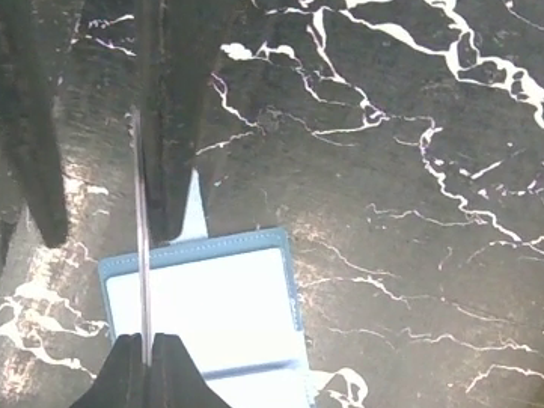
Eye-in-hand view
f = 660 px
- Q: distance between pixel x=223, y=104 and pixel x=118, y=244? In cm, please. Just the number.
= 9.7
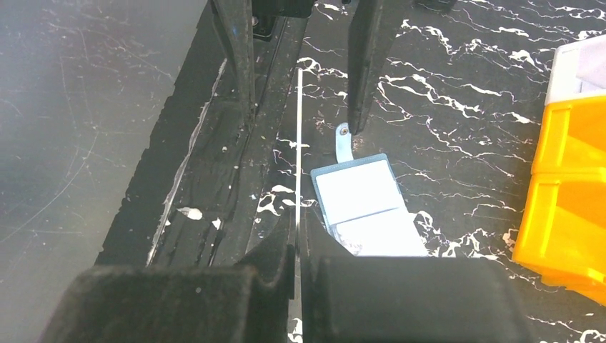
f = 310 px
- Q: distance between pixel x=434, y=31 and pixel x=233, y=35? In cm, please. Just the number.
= 47.3
